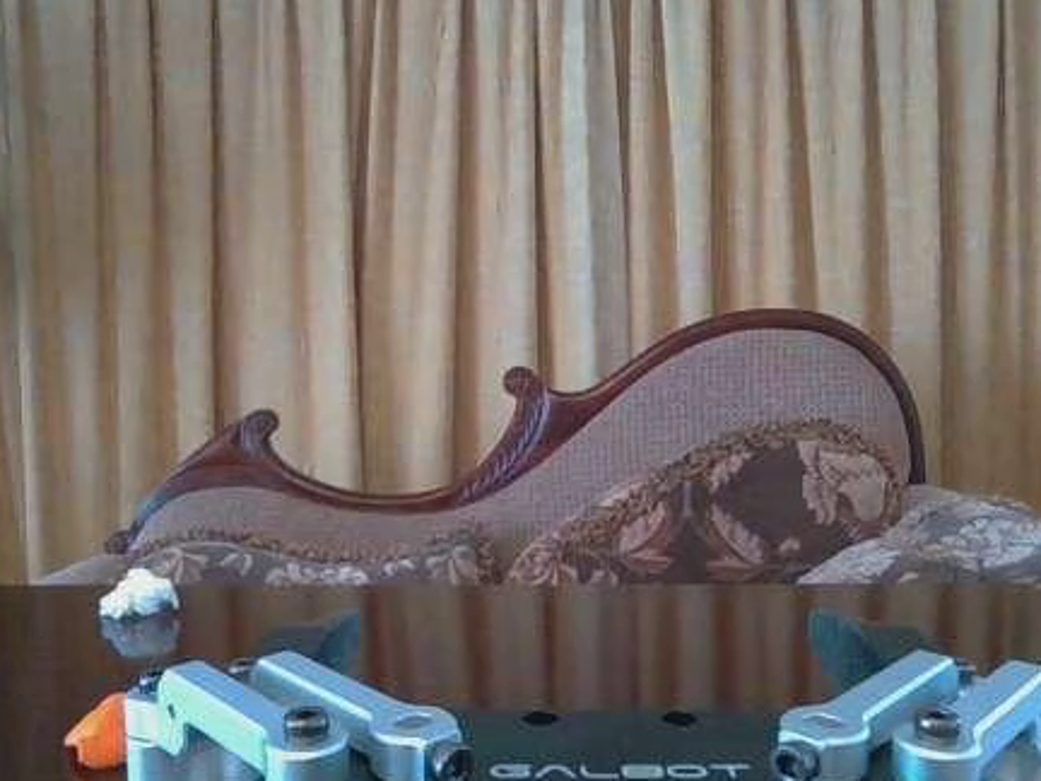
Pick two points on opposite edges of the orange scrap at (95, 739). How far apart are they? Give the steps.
Physical size ≈ 3.2 cm
Endpoints: (95, 705), (95, 770)
Apparent size = 770 - 705 = 65 px
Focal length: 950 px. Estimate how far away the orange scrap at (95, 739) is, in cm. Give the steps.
Depth = focal length × physical size / apparent size = 950 × 3.2 / 65 = 46.8 cm
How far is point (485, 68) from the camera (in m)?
2.464
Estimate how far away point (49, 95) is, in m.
2.525
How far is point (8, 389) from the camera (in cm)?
257.8
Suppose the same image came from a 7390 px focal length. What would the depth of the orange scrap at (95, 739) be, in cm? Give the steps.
Depth = focal length × physical size / apparent size = 7390 × 3.2 / 65 = 363.8 cm
